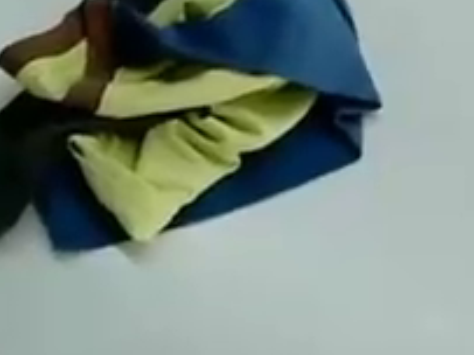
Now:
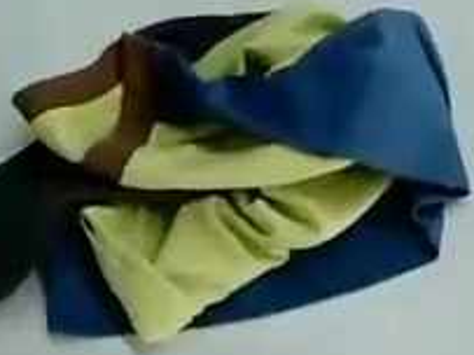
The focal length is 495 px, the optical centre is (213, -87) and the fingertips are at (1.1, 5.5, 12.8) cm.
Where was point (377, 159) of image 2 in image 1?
[301, 77]
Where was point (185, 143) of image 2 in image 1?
[145, 80]
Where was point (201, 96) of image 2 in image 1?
[154, 38]
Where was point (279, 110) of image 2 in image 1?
[217, 43]
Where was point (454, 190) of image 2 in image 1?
[368, 103]
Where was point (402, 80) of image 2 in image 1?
[314, 17]
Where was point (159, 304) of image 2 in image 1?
[144, 205]
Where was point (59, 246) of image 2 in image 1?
[51, 174]
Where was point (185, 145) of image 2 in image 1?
[145, 81]
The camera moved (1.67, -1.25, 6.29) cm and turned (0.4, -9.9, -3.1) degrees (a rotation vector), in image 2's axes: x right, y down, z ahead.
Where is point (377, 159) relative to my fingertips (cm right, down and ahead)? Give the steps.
Same point in image 1: (301, 77)
Lens distortion: too large to triangulate
Depth by eye ≈ 20.0 cm
Right of the camera ≈ 7.6 cm
Down from the camera ≈ 11.4 cm
Offset = (right, down, depth) - fingertips = (7.6, 11.4, 20.0) - (1.1, 5.5, 12.8) = (6.5, 5.9, 7.2) cm
If I closed now, would that point be between the fingertips? no
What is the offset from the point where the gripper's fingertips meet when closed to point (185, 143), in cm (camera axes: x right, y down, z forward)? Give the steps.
Same point in image 1: (145, 80)
Lens distortion: too large to triangulate
Depth by eye ≈ 22.7 cm
Right of the camera ≈ -1.4 cm
Down from the camera ≈ 11.4 cm
Offset = (right, down, depth) - fingertips = (-1.4, 11.4, 22.7) - (1.1, 5.5, 12.8) = (-2.5, 5.9, 9.9) cm
If I closed now, would that point be between the fingertips? no
